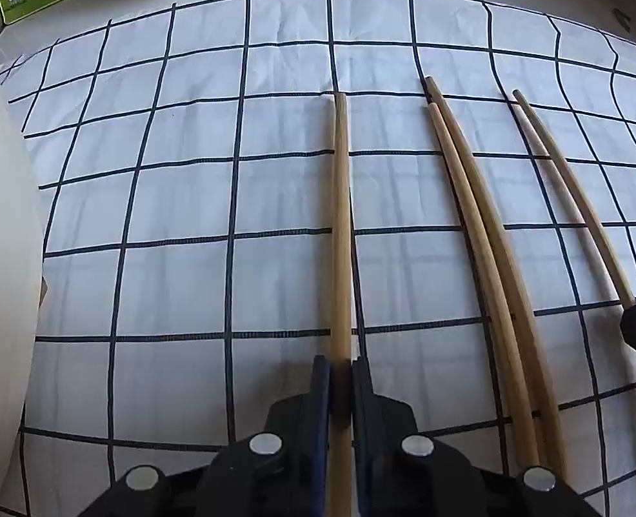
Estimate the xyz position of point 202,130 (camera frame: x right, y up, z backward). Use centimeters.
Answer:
(-5.5, 6.0, -17.4)

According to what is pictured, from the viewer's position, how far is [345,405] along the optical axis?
0.389ft

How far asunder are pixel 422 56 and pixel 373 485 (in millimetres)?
208

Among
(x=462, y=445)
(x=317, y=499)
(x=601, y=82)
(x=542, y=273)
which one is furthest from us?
(x=601, y=82)

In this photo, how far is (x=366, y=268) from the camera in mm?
146

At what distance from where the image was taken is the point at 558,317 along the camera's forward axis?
13.7 cm

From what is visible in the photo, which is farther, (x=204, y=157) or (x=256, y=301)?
(x=204, y=157)

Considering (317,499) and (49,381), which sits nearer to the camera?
(317,499)

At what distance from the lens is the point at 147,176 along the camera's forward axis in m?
0.16

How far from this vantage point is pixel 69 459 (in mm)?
114

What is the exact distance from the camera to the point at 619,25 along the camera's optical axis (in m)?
0.26

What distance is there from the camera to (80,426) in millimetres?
120

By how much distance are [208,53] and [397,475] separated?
0.702 ft

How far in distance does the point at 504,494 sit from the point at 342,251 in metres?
0.10

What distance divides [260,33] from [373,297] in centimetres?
15.9

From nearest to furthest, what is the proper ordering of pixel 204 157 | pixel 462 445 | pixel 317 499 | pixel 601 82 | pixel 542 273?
1. pixel 317 499
2. pixel 462 445
3. pixel 542 273
4. pixel 204 157
5. pixel 601 82

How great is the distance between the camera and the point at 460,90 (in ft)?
0.62

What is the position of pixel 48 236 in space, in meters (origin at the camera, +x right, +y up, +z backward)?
(-0.127, 0.011, -0.154)

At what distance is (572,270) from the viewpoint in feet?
0.48

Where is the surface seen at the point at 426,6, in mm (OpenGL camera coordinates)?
(60, 146, -188)

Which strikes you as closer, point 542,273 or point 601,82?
point 542,273

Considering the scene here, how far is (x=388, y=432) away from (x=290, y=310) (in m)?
0.07

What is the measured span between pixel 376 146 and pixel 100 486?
0.18 metres
